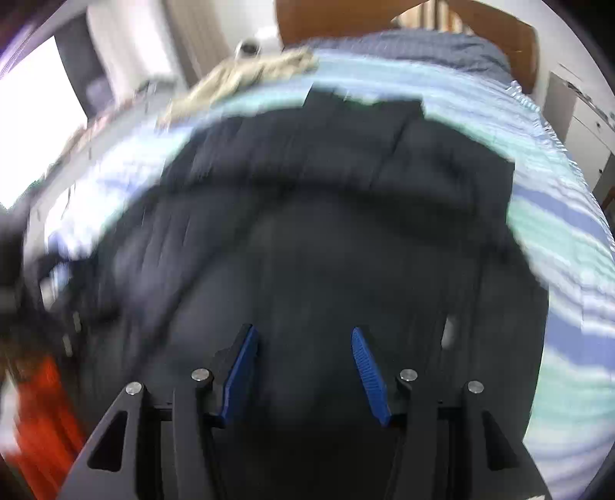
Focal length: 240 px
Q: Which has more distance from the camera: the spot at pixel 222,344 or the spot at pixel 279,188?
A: It would be the spot at pixel 279,188.
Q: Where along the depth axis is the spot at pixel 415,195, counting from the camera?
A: That's 0.187 metres.
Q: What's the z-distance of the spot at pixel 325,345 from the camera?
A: 0.119 metres from the camera.
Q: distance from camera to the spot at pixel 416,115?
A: Estimated at 0.290 metres.
